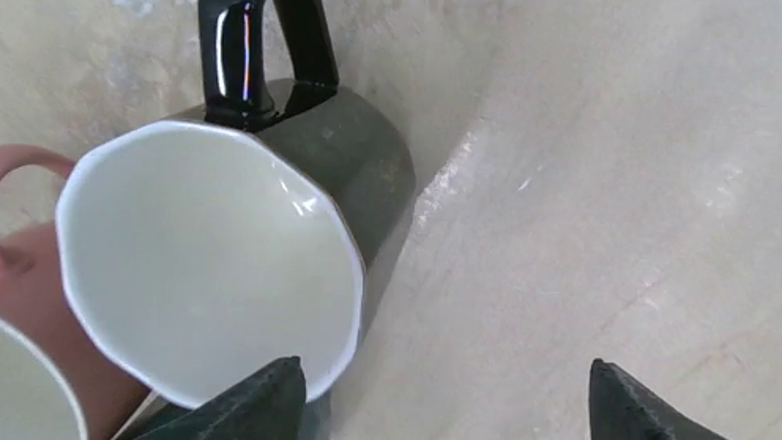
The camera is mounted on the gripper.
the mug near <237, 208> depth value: 0.167 m
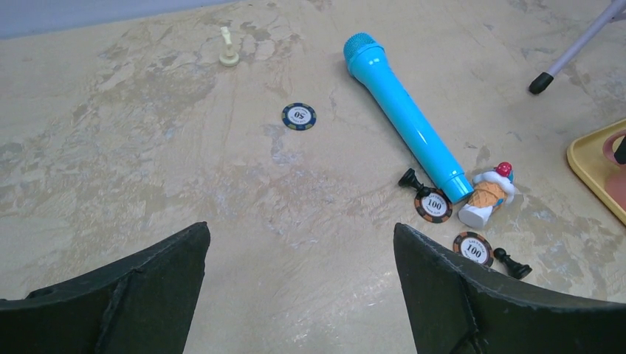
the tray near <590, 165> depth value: 0.383 m
